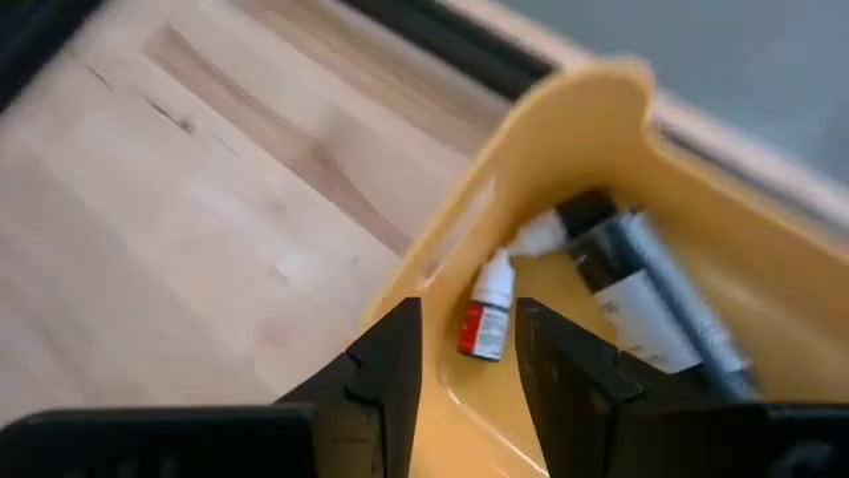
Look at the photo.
Query: Is 6 centimeters more than the distance from the fingertips to the yellow bin at 573,144? True or false?
Result: False
Query: fingertips to the round whitish cap at 494,286 under 3.3 centimeters? True or false?
Result: False
